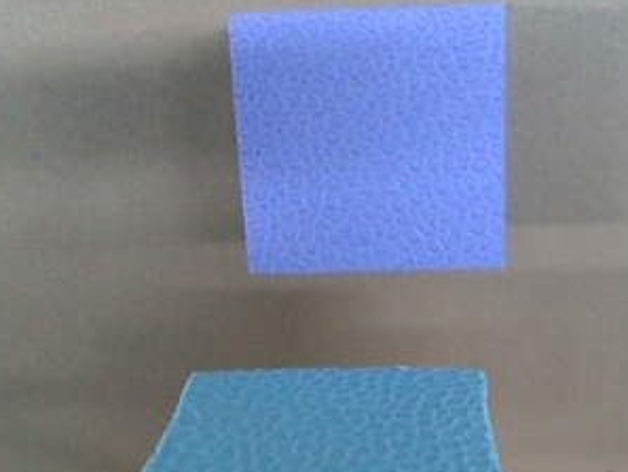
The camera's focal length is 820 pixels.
What's the depth of the surface at (597, 418) in this frame?

26.1 centimetres

Tell me which of the surface at (244, 60) and the surface at (5, 460) sits nearer to the lens.

the surface at (244, 60)

Camera-to-surface at (123, 13) range?

24.5 centimetres

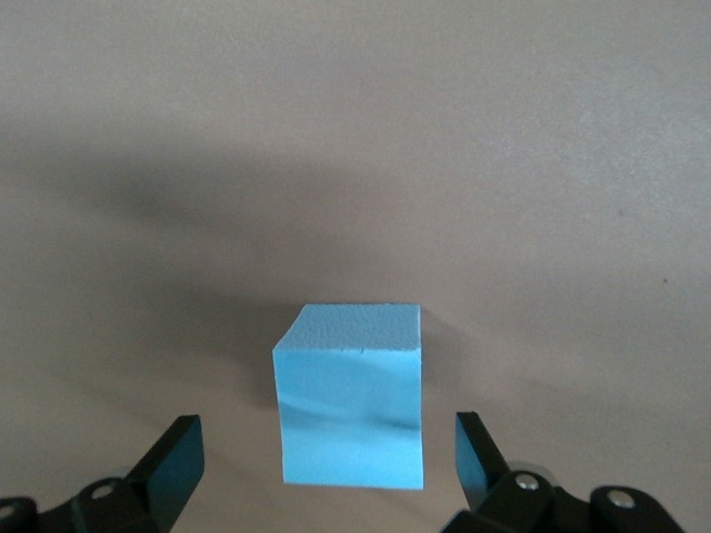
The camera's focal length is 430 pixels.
What's the depth of the surface at (444, 486) in this frame?

23.6 centimetres

Tell me which of the surface at (694, 310) and the surface at (170, 475) sits nearer to the lens.

the surface at (170, 475)

Camera-to-surface at (212, 362) range?

23.6 centimetres

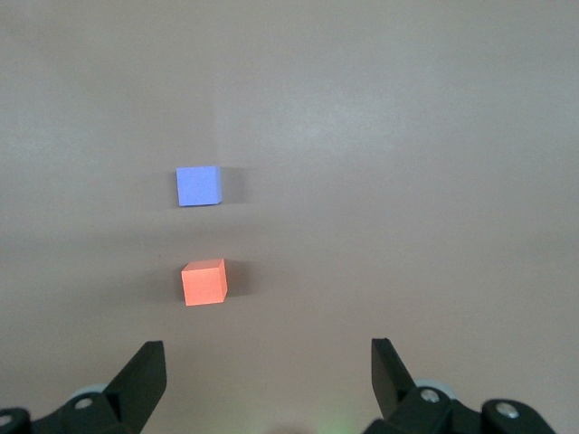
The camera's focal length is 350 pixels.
What's the depth of the surface at (18, 39) in this frame?

56.6 centimetres

Camera-to-surface at (192, 156) range?

60.7 centimetres

